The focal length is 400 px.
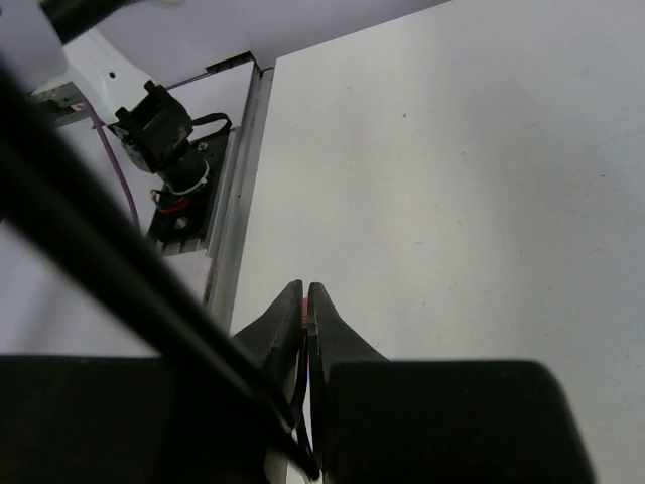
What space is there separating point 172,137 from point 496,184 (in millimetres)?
378

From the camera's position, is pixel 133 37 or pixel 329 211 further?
pixel 133 37

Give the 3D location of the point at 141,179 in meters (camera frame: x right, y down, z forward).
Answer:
(-0.294, -0.110, 0.637)

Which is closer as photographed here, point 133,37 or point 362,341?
point 362,341

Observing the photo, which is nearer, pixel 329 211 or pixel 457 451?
pixel 457 451

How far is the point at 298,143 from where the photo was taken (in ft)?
1.807

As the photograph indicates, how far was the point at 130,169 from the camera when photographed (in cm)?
66.8

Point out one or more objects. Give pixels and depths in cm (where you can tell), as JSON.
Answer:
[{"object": "metal rail", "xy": [237, 182], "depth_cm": 56.1}, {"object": "black fitting", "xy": [166, 141], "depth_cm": 48.0}, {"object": "thin cord", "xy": [305, 308]}]

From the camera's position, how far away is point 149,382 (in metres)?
0.033

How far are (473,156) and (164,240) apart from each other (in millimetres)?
398

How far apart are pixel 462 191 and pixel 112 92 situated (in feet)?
1.287

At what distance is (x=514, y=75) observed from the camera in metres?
0.480

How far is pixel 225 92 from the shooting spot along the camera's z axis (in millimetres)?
702

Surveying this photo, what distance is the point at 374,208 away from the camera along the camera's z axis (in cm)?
44.0

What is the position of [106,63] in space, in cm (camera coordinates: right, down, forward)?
(-23.4, -20.0, 42.1)

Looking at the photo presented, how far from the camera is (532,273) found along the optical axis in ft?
1.110

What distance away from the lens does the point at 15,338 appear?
1.734ft
